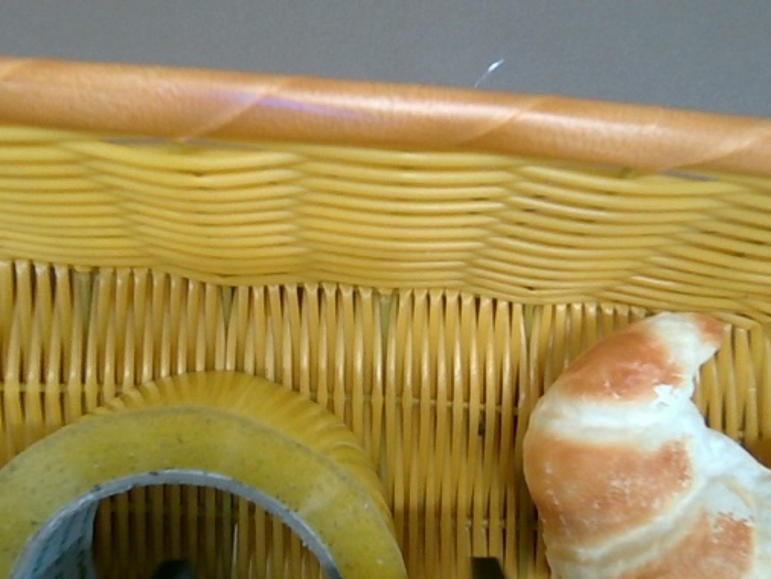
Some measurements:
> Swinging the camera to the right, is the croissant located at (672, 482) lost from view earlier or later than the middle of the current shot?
later
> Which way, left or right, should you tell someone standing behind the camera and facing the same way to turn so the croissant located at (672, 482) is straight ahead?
right
